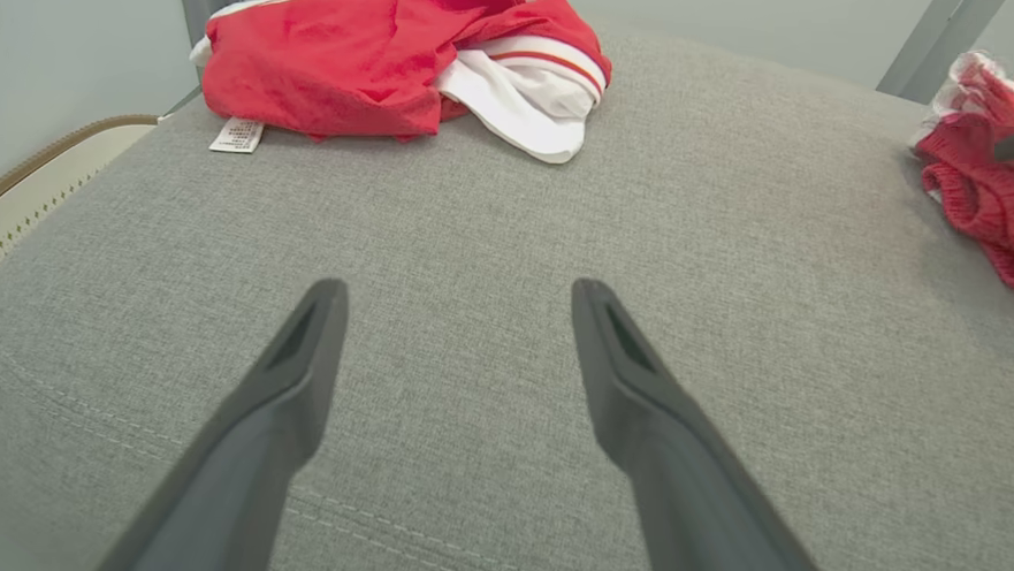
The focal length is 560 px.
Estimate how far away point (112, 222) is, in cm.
27.1
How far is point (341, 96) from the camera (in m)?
0.284
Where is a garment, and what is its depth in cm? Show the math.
Pixel: (363, 62)
Edge pixels: (208, 23), (610, 68)
Size in pixels = √((610 - 208)² + (68 - 23)²) = 405 px
Physical size ≈ 23.8 cm
Distance = focal length · physical size / size in pixels = 560 · 23.8 / 405 = 32.9 cm
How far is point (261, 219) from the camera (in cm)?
27.1
